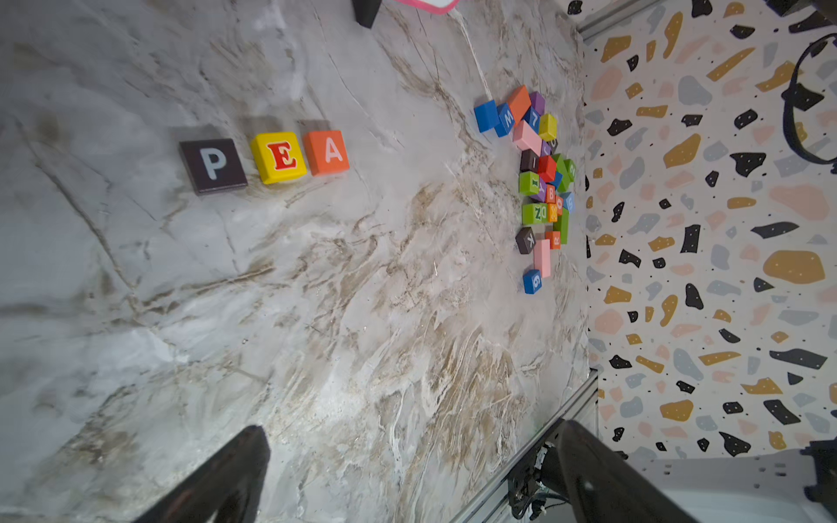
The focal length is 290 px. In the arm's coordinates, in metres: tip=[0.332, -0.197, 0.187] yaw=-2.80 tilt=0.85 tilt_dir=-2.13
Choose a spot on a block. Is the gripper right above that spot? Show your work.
Block: pixel (327, 151)
Going straight down, the gripper lands at: (261, 345)
Offset right in the picture ≈ 0.041 m
Offset up in the picture ≈ 0.143 m
Picture right, in the arm's axes = (cos(yaw), sin(yaw)) = (cos(-2.80), sin(-2.80)) = (-0.942, -0.335)
Picture up, in the arm's axes = (-sin(yaw), cos(yaw)) = (0.335, -0.942)
Move = offset right × picture right + offset up × picture up = 0.041 × (-0.942, -0.335) + 0.143 × (0.335, -0.942) = (0.009, -0.148) m
New position = tip + move = (0.332, -0.197) + (0.009, -0.148) = (0.341, -0.345) m
Distance to move = √(0.009² + (-0.148)²) = 0.148 m
Lined up (within 0.02 m)? 0.148 ≥ 0.02, so no
